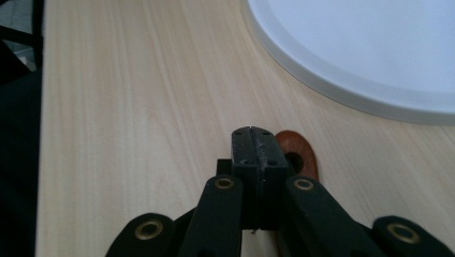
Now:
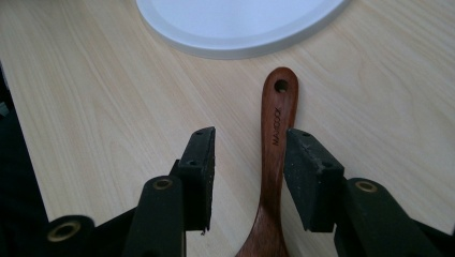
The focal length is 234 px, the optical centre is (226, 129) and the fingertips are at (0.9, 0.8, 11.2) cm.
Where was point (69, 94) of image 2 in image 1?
[118, 85]
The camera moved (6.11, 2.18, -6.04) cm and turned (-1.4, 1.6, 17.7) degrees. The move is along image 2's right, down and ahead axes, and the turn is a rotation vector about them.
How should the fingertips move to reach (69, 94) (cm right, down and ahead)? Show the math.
Same point in image 1: (118, 85)
Lens distortion: small
Without the rotation = (118, 85) rotated by (1.4, -1.6, -17.7) degrees = (100, 115)
Disparity in x = 100 - 69 = 31 px
Pixels from centre = 100 - 226 = -126 px
Depth = (focal length * move right - pixels from centre * move ahead) / disparity = (234 * 6.11 - (-126) * (-6.04)) / 31 = (1429.74 - 761.04) / 31 = 668.7 / 31 = 21.6 cm
Right of the camera: about -14.7 cm
Down from the camera: about -3.2 cm
Offset = (right, down, depth) - fingertips = (-14.7, -3.2, 21.6) - (0.9, 0.8, 11.2) = (-15.6, -4.0, 10.4) cm
Between the fingers? no
